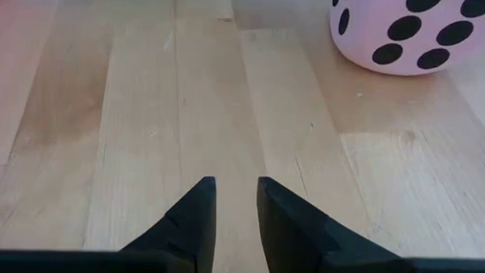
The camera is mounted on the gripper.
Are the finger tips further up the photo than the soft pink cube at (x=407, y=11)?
No.
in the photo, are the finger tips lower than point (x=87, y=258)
No.
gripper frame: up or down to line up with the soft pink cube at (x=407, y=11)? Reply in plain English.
To aim directly at the soft pink cube at (x=407, y=11), the end effector must shift, in its own frame, up.
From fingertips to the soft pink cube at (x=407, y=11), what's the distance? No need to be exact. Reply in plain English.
The soft pink cube at (x=407, y=11) sits 15 cm from the gripper's fingertips.
